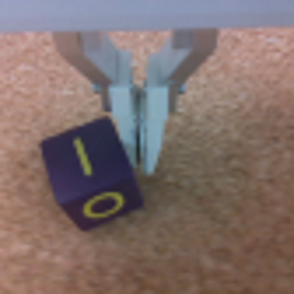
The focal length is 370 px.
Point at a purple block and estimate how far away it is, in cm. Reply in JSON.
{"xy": [92, 176], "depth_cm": 14.8}
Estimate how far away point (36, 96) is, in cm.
23.1
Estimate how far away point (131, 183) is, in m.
0.15
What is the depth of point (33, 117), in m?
0.22
